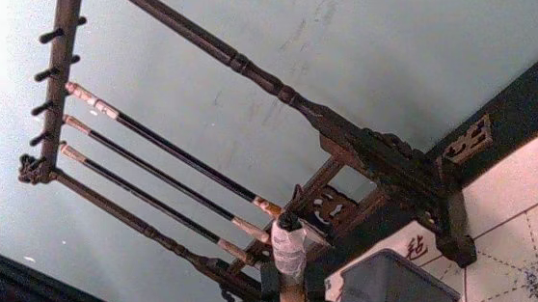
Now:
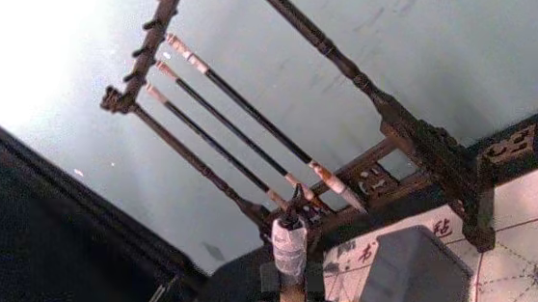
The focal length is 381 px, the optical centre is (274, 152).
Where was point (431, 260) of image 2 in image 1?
[406, 289]
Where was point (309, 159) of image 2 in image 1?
[253, 196]
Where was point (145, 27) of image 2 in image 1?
[37, 78]
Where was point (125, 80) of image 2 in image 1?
[33, 144]
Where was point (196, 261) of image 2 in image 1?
out of view
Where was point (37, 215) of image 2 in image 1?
out of view
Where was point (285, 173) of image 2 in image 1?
[232, 217]
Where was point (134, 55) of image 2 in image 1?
[35, 113]
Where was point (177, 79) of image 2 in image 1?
[90, 132]
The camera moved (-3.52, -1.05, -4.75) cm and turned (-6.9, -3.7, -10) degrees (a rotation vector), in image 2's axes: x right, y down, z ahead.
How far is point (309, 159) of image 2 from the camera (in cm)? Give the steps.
In image 1: (253, 196)
Lens distortion: small
Without the rotation = (253, 196) rotated by (6.9, 3.7, 10) degrees = (274, 148)
Shift in x = 274 - 309 = -35 px
Pixels from centre = 274 - 274 = 0 px
Depth = (focal length * move right - pixels from centre * move ahead) / shift = (381 * (-3.52) - 0 * (-4.75)) / (-35) = (-1341.12 - 0) / (-35) = -1341.12 / (-35) = 38.3 cm
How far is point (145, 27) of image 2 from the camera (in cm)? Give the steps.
In image 1: (37, 78)
Lens distortion: small
Without the rotation = (37, 78) rotated by (6.9, 3.7, 10) degrees = (82, -6)
Shift in x = 82 - 145 = -63 px
Pixels from centre = 82 - 274 = -192 px
Depth = (focal length * move right - pixels from centre * move ahead) / shift = (381 * (-3.52) - (-192) * (-4.75)) / (-63) = (-1341.12 - 912) / (-63) = -2253.12 / (-63) = 35.8 cm
